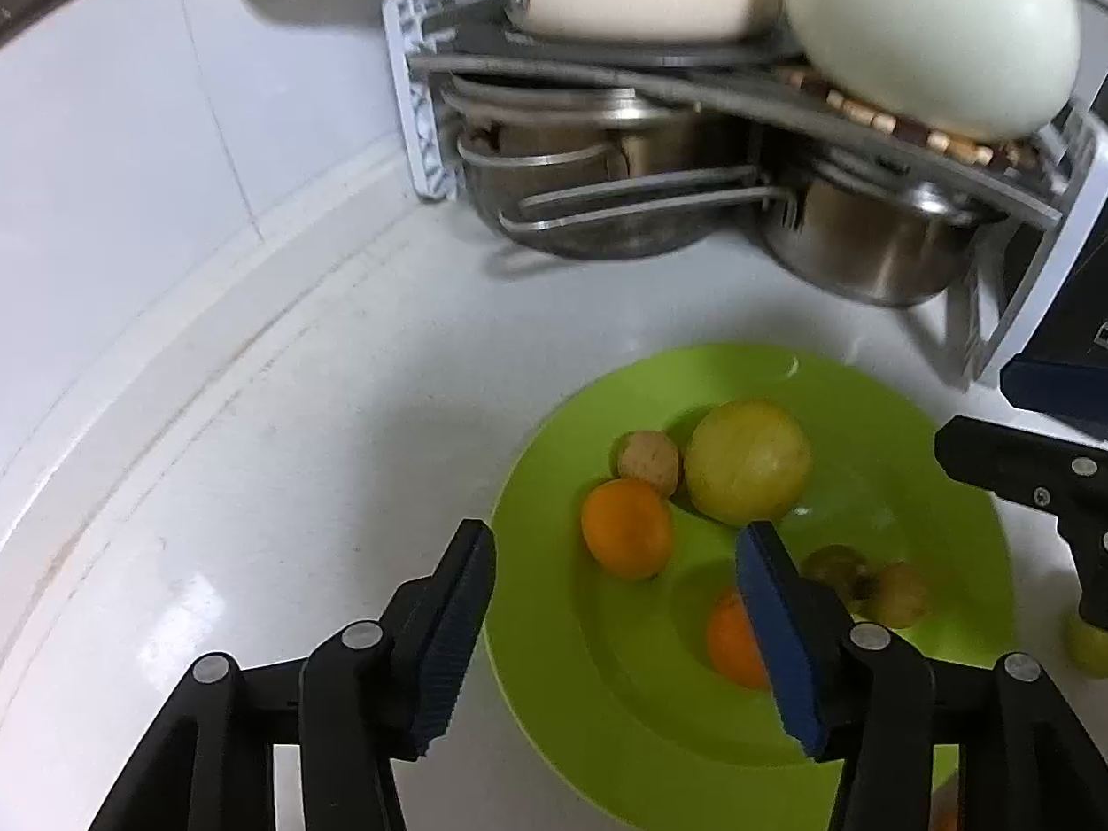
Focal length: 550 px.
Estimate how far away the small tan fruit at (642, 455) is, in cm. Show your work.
Real size ≈ 2.7 cm
Edge pixels: (616, 445), (680, 471)
Size in pixels = √((680 − 616)² + (471 − 445)²) = 69 px
Depth = focal length × real size ÷ size in pixels = 550 × 2.7 ÷ 69 = 21.5 cm
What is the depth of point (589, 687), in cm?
16.6
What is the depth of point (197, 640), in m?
0.172
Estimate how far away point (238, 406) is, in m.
0.256
